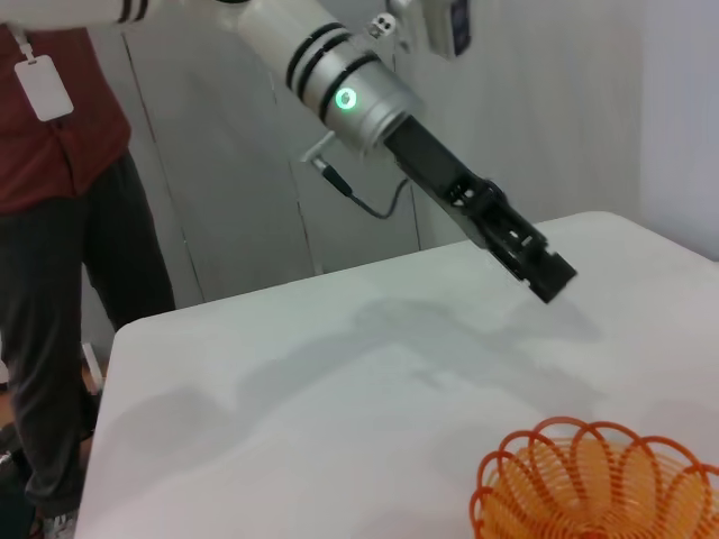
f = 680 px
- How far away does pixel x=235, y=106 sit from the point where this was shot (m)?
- Approx. 1.799m.
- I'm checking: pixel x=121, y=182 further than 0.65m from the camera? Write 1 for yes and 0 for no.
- 1
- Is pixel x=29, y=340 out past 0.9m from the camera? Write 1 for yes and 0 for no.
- 1
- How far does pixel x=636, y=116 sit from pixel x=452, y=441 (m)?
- Approx. 0.613m.
